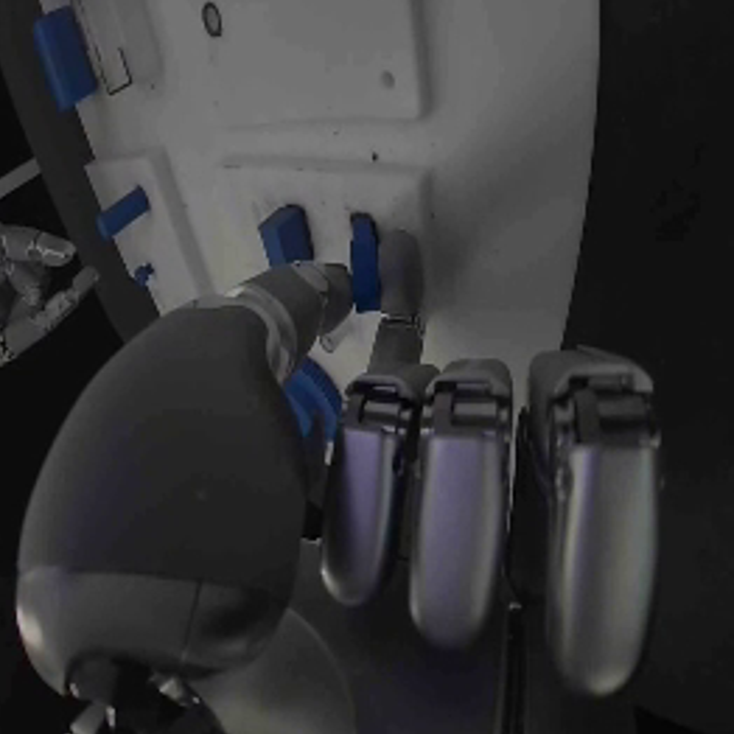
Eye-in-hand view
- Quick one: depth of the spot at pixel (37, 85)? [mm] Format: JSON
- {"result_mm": 301}
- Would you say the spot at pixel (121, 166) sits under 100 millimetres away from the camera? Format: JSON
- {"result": false}
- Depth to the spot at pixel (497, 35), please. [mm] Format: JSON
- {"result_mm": 88}
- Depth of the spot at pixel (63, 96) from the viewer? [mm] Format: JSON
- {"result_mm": 187}
